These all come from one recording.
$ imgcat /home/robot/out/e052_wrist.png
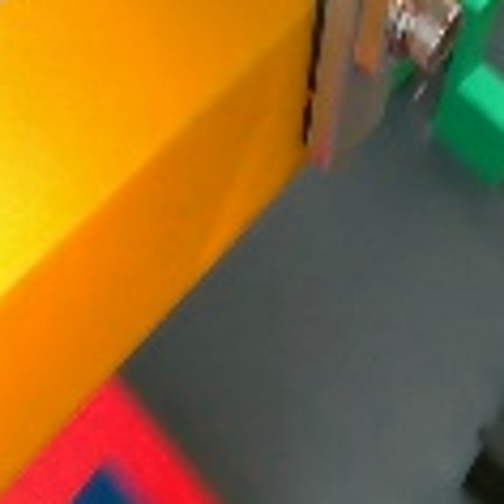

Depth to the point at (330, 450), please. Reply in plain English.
The depth of the point at (330, 450) is 16.4 inches.
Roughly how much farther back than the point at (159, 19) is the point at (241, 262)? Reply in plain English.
The depth offset of the point at (241, 262) relative to the point at (159, 19) is 13.6 inches.
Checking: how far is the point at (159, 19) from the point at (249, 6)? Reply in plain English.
A string stretched from the point at (159, 19) to the point at (249, 6) would measure 0.7 inches.
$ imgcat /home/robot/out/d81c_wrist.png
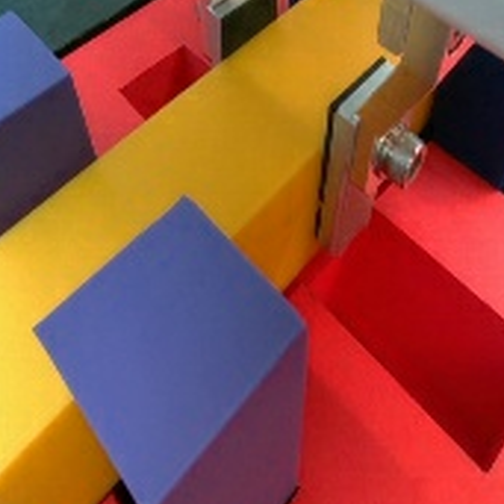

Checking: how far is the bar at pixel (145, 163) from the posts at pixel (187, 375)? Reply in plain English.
The actual distance between the bar at pixel (145, 163) and the posts at pixel (187, 375) is close to 2.3 inches.
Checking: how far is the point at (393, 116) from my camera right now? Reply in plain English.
The camera is separated from the point at (393, 116) by 4.2 inches.
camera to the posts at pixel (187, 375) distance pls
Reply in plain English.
In camera coordinates, the posts at pixel (187, 375) have a depth of 2.5 inches.
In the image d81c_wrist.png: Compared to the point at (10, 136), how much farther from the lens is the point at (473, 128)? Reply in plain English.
From the camera, the point at (473, 128) is more distant than the point at (10, 136) by 2.0 inches.
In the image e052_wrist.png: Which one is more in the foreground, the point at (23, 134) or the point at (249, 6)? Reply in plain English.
From the camera's viewpoint, the closer of the point at (23, 134) and the point at (249, 6) is the point at (23, 134).
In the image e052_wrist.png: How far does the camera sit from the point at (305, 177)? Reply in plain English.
From where the picture was taken, the point at (305, 177) is about 20.0 inches away.
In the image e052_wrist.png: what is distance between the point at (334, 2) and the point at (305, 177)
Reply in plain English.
In the real scene, the point at (334, 2) and the point at (305, 177) are separated by 15.1 inches, point to point.
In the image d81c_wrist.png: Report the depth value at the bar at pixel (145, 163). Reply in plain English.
From where the picture was taken, the bar at pixel (145, 163) is about 4.4 inches away.
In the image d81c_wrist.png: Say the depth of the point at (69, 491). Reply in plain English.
The point at (69, 491) has a depth from the camera of 3.7 inches.
